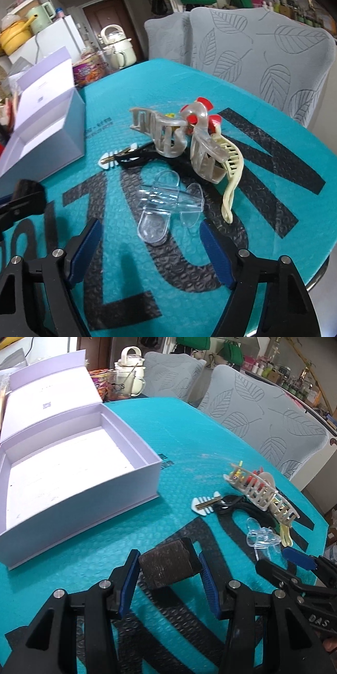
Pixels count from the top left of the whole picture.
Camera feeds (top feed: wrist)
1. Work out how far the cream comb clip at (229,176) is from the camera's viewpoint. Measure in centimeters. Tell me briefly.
It's 13.5 centimetres away.
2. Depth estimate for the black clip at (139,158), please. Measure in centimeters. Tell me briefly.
Depth: 18.5 centimetres.
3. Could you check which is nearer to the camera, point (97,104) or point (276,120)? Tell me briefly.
Point (276,120) sits closer.
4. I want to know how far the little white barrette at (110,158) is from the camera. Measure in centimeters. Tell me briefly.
Looks like 19.3 centimetres.
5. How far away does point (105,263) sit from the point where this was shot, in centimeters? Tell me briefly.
12.0 centimetres, roughly.
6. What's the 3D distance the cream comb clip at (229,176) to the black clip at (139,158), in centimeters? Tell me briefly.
Straight line: 10.4 centimetres.
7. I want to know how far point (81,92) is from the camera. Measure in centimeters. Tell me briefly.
Looks like 39.2 centimetres.
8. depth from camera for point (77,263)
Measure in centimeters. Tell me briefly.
Its depth is about 5.9 centimetres.
